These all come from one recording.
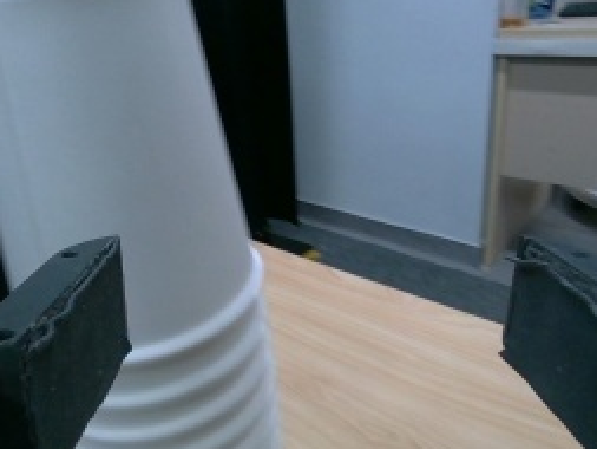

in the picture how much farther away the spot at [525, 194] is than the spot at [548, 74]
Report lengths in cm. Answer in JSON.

{"value_cm": 42}

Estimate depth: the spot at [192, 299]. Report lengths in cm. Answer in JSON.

{"value_cm": 16}

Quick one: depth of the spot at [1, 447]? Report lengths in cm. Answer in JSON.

{"value_cm": 6}

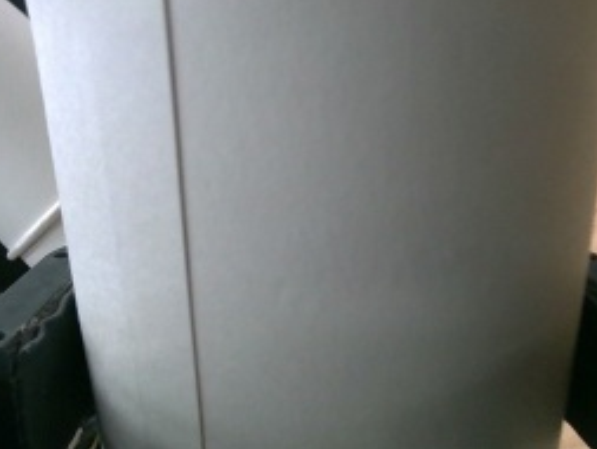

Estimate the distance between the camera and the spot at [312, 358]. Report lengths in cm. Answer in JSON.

{"value_cm": 6}

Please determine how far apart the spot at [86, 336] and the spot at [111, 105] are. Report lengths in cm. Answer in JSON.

{"value_cm": 4}

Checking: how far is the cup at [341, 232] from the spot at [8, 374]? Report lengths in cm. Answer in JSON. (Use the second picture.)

{"value_cm": 4}

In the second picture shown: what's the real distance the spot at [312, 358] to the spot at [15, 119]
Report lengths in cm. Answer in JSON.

{"value_cm": 17}

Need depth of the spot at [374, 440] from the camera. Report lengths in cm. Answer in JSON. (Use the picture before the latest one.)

{"value_cm": 42}

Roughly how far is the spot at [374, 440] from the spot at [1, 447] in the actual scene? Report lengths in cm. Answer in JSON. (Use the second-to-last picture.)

{"value_cm": 40}

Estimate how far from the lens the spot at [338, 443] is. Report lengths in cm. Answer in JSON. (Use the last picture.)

{"value_cm": 6}

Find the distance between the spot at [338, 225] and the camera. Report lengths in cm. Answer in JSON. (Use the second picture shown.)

{"value_cm": 5}

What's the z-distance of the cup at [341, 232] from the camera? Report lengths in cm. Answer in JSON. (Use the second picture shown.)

{"value_cm": 5}

